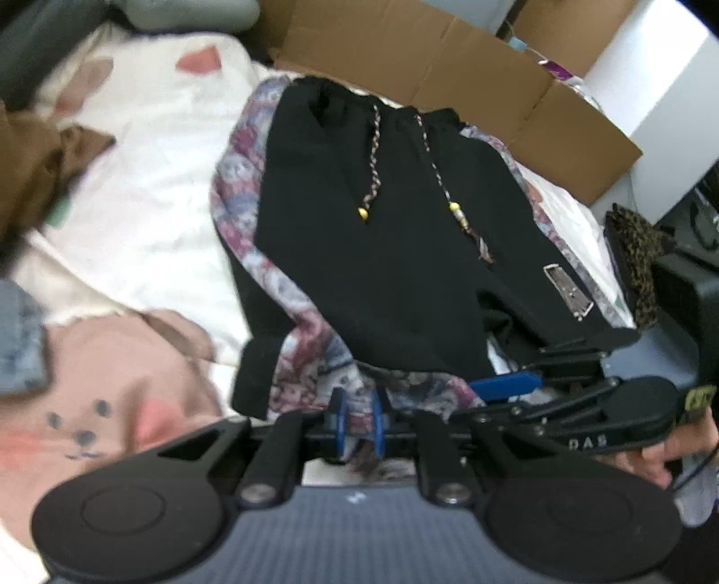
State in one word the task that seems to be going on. folding
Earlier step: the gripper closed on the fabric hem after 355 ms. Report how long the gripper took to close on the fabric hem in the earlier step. The gripper took 355 ms to close on the fabric hem.
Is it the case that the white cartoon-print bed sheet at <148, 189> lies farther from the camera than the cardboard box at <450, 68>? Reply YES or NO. NO
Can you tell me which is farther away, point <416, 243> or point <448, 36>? That's point <448, 36>.
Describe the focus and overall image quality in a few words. slightly soft and grainy
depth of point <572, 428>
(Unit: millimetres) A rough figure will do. Its depth is about 137 mm.
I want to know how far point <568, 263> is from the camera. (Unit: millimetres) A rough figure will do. Around 377 mm.
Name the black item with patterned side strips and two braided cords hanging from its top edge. black drawstring shorts or pants
